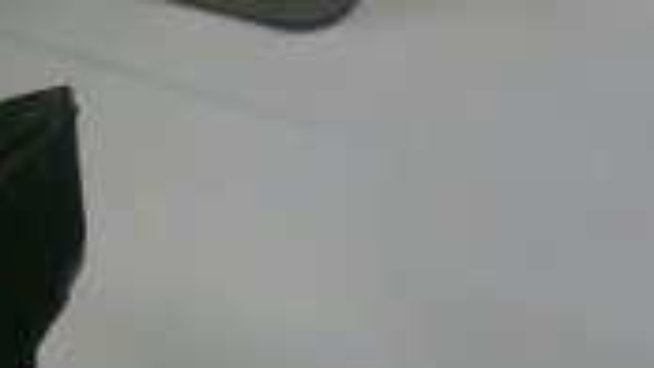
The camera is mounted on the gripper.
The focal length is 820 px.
Query: Distance of the spot at [13, 125] from the lens?
[A] 11.7 cm
[B] 8.2 cm
Result: B
Query: Work out which of the spot at [298, 170] and the spot at [20, 234] is closer to the camera.
[A] the spot at [20, 234]
[B] the spot at [298, 170]
Result: A
Query: what depth is the spot at [298, 5] at
[A] 28.2 cm
[B] 43.2 cm
Result: A
Query: I'd like the distance from the camera to the spot at [546, 347].
[A] 20.1 cm
[B] 43.8 cm
[C] 95.4 cm
[D] 207.8 cm
Result: A
Query: Give the depth of the spot at [178, 84] relative to the camera.
[A] 6.5 cm
[B] 27.4 cm
[C] 13.3 cm
[D] 56.2 cm
Result: B
Query: Along the viewing direction, how far away is the spot at [306, 122]?
[A] 25.8 cm
[B] 50.8 cm
Result: A
